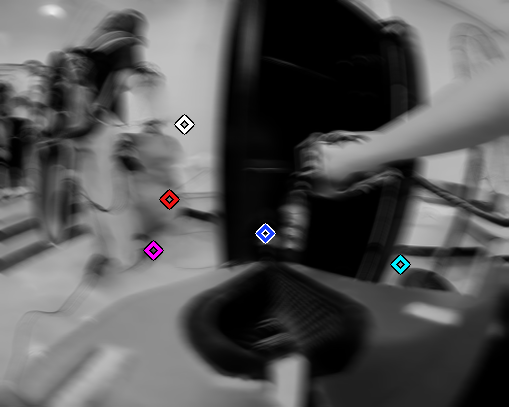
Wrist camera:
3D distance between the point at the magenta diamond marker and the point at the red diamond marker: 47 centimetres.
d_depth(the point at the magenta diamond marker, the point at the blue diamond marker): 61 centimetres.
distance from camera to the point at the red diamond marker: 130 centimetres.
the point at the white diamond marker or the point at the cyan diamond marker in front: The point at the cyan diamond marker.
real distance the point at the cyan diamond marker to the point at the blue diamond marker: 116 centimetres.
